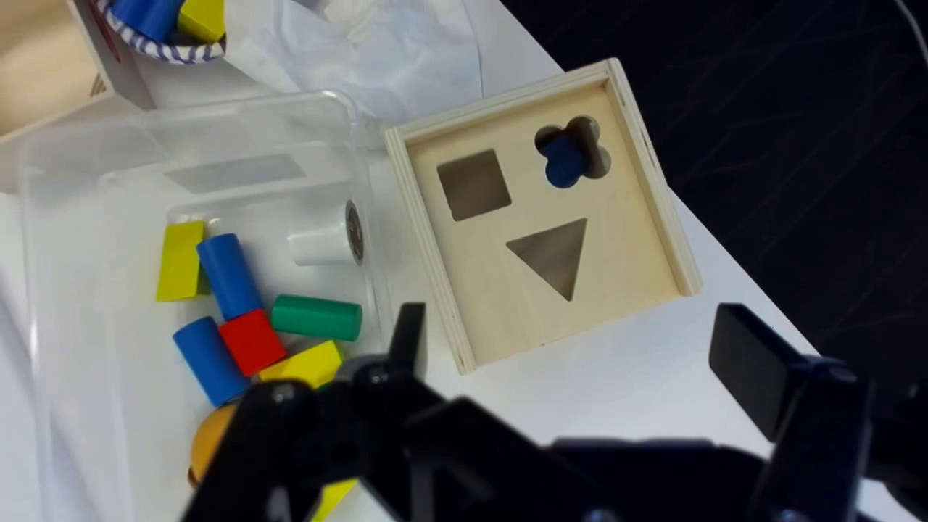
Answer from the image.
(1) Give me the depth of the blue block at (198, 338). Use inches.
Solution: 14.7
(2) The small wooden tray at (552, 259) width? Use inches.
Solution: 5.6
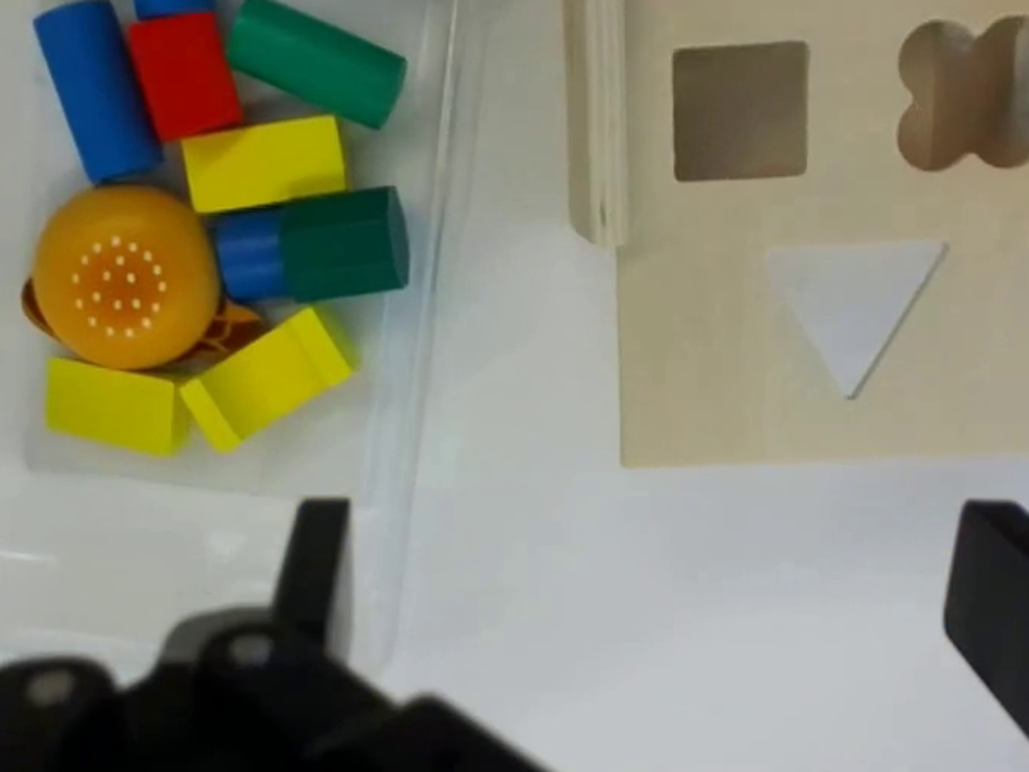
(3) Give me the depth of the blue block at (82, 41). Use inches.
Solution: 15.3
(4) The blue block at (82, 41) width? Use inches.
Solution: 1.1
